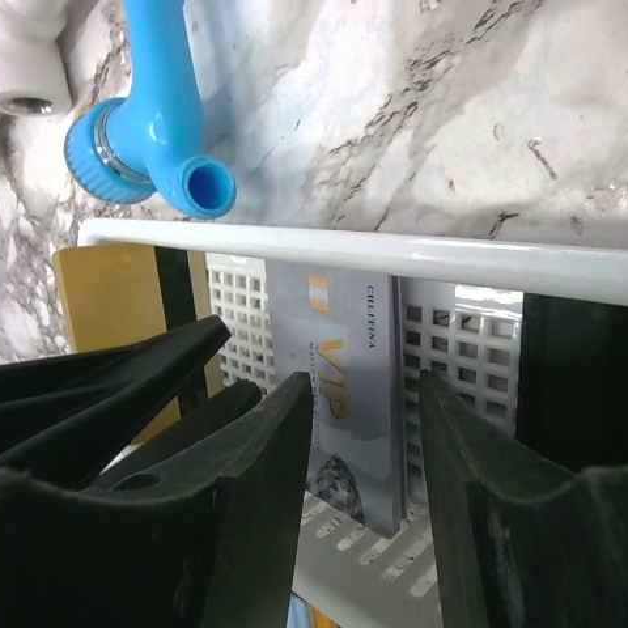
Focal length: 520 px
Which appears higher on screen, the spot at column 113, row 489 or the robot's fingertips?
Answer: The robot's fingertips.
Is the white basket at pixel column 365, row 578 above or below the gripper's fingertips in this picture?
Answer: Below.
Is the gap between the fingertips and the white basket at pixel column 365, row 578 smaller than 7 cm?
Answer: Yes.
